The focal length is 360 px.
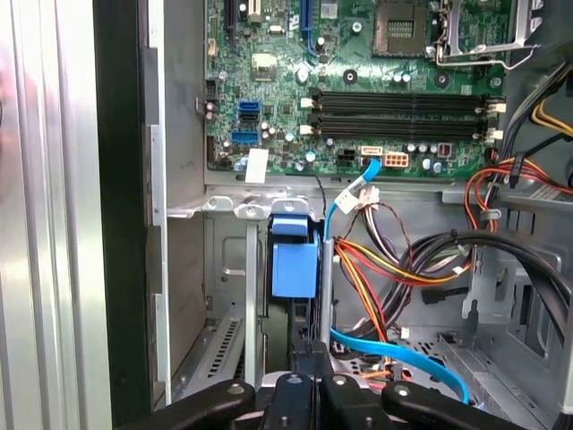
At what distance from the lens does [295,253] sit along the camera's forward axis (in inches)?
6.68

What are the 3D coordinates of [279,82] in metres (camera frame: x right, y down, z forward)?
(-0.005, -0.113, 0.292)

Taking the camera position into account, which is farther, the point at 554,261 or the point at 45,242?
the point at 45,242

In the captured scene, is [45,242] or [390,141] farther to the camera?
[45,242]

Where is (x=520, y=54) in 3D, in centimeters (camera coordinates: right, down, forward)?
(17.8, -12.6, 26.6)

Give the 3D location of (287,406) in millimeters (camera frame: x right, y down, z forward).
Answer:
(0, 52, 97)

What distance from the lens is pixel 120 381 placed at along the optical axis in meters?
0.164

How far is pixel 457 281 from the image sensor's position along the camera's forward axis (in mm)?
322

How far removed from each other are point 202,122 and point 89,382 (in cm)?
28.9

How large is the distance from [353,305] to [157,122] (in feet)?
0.810

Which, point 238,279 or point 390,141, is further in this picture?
point 238,279

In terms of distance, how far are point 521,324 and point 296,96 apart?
284mm

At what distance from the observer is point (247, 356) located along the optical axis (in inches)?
7.15

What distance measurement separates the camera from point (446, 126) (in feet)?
0.942

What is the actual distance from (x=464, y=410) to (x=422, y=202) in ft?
0.781

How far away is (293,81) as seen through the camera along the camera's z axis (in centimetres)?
29.2

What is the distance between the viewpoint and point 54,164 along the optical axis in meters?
0.330

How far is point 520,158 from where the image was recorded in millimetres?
262

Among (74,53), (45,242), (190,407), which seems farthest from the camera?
(45,242)

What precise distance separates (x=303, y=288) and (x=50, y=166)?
11.49 inches

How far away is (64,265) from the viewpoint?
0.343 metres

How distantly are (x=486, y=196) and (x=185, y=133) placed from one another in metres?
0.243

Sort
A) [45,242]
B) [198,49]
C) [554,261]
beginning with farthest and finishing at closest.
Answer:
[45,242]
[198,49]
[554,261]
